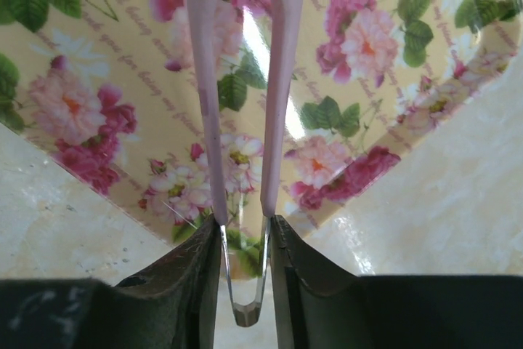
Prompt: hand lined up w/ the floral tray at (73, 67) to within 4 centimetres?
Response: Nope.

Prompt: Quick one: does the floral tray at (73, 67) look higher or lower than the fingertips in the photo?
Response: Higher.

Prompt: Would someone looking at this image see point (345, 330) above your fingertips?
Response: Nope.

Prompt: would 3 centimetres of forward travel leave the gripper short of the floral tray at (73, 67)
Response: Yep.

